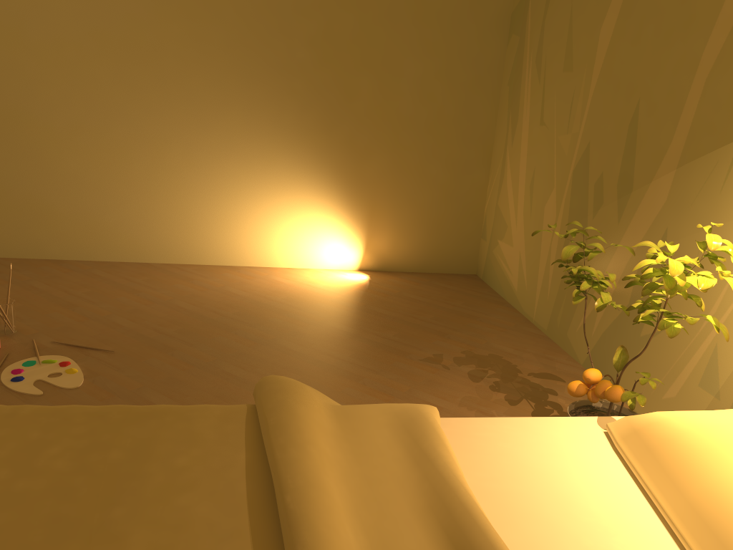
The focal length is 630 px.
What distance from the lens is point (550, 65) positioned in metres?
3.63

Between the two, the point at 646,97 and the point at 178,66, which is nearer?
the point at 646,97

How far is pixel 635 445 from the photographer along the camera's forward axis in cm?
156

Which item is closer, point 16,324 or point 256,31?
point 16,324

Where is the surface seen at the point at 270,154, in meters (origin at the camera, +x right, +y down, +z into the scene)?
(-0.64, -0.80, 4.21)

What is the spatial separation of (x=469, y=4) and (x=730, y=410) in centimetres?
332

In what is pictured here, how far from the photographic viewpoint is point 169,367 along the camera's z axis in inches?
109

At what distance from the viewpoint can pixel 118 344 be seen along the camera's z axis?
2947 millimetres

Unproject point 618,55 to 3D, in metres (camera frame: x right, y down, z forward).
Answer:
(1.17, -1.02, 2.94)

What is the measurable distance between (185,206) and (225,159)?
414 mm

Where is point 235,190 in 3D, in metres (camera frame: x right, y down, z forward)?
(-0.87, -0.56, 4.23)

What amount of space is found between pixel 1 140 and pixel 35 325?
4.93 ft

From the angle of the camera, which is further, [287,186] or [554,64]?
[287,186]

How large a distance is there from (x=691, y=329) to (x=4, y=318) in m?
2.93

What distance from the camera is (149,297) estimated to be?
3.61 metres

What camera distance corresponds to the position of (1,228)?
4.06 m

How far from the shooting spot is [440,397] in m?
2.70

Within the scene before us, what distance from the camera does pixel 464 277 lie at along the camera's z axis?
181 inches

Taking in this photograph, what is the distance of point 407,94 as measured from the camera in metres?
4.24

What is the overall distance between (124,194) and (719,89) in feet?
11.1

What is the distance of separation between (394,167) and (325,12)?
1.09m

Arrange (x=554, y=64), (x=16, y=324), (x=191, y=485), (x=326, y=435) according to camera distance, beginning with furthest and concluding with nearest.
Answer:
(x=554, y=64) > (x=16, y=324) > (x=326, y=435) > (x=191, y=485)

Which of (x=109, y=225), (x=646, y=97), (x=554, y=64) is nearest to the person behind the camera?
(x=646, y=97)
